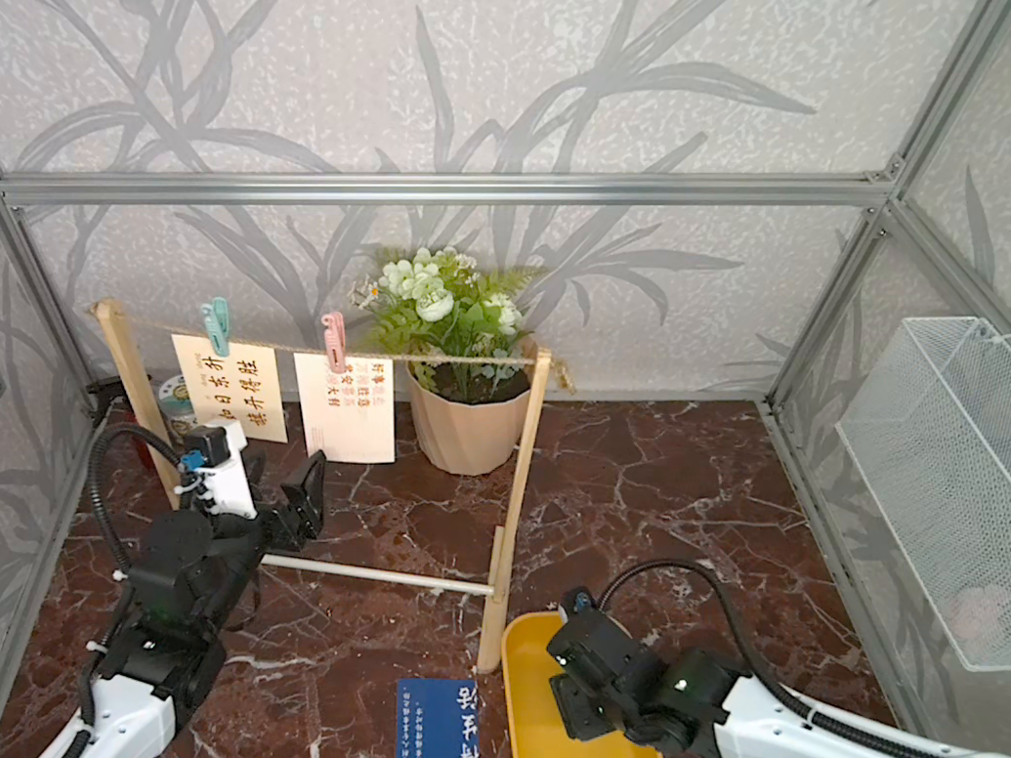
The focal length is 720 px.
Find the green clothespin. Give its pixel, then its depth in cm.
(218, 320), 64.9 cm
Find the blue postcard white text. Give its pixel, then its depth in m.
(438, 721), 0.879 m
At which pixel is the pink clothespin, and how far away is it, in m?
(336, 334), 0.636 m
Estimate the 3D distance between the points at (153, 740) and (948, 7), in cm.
111.6
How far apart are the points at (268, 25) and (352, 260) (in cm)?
32.3
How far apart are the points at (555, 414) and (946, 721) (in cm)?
65.7
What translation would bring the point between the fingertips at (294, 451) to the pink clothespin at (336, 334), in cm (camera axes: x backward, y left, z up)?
11.2, -5.4, 10.2
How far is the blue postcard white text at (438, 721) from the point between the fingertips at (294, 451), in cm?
38.6
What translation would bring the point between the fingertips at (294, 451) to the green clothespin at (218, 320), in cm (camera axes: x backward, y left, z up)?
9.9, 5.4, 11.7
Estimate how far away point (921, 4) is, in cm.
81.1
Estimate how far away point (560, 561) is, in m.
1.027
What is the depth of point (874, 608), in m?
1.028
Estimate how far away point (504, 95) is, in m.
0.889
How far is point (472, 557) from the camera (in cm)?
102.7
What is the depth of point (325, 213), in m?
1.008
